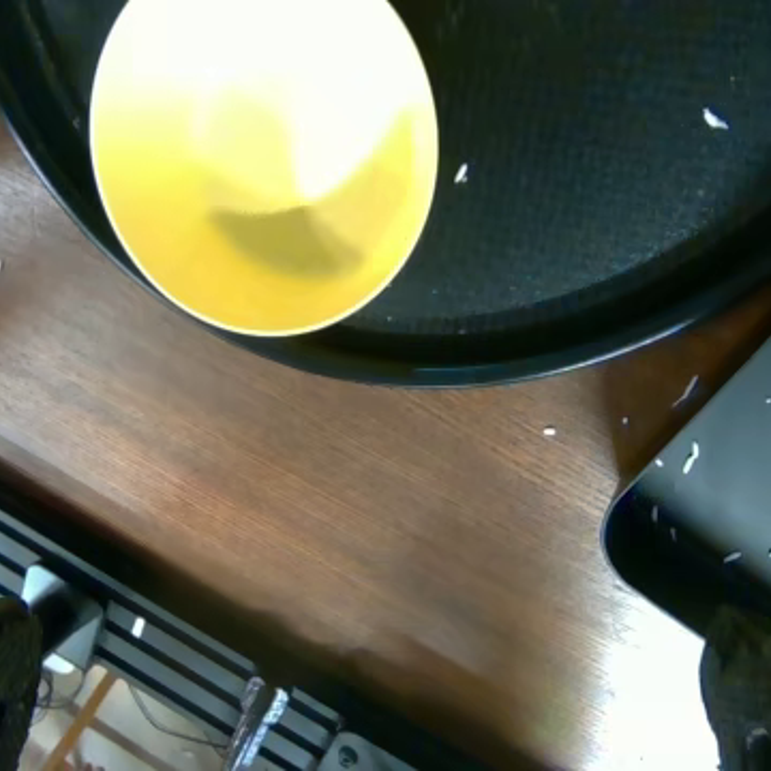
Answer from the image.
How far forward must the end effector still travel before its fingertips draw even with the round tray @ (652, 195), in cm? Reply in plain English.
Approximately 16.8 cm.

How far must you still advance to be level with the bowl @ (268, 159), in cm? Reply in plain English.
I'd say 20.3 cm.

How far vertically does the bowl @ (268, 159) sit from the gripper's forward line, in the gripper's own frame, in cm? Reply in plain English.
Offset is 3.9 cm up.

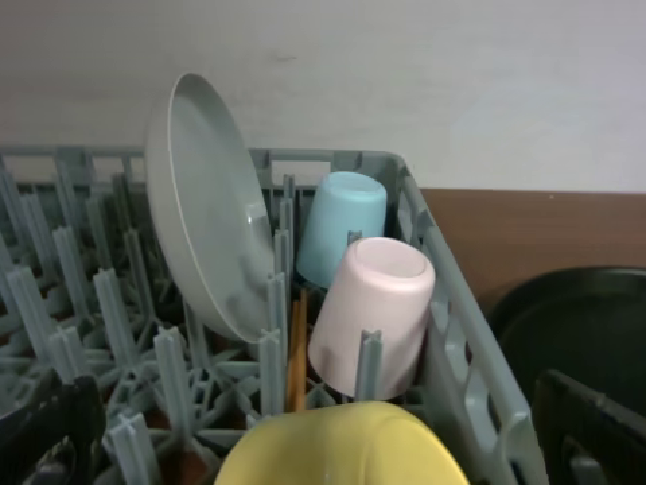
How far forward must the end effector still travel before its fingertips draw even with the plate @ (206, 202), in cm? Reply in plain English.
Approximately 23.7 cm.

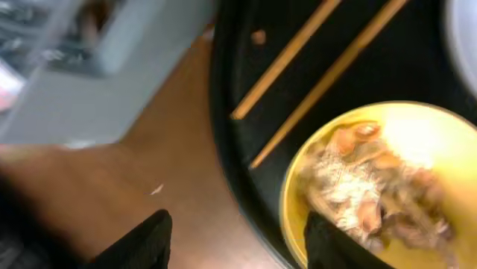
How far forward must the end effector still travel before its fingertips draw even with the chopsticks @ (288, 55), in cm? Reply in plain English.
Approximately 11.4 cm.

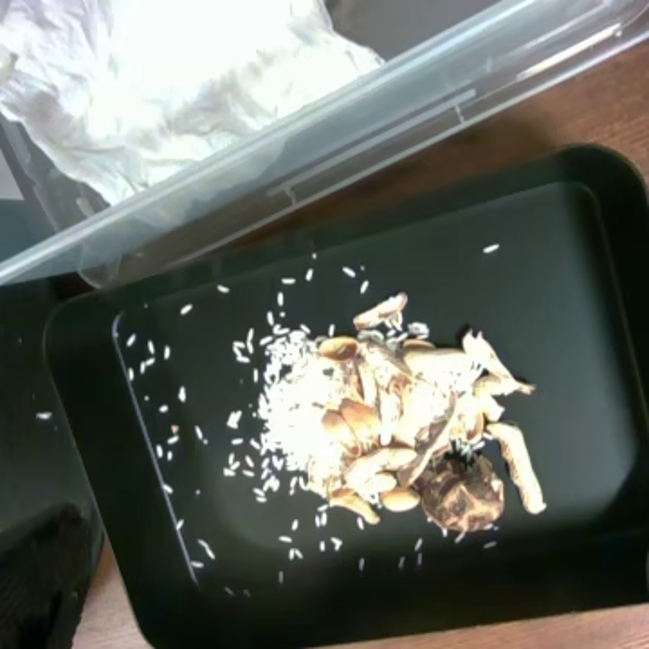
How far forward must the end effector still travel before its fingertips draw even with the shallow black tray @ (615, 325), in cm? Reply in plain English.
Approximately 16.8 cm.

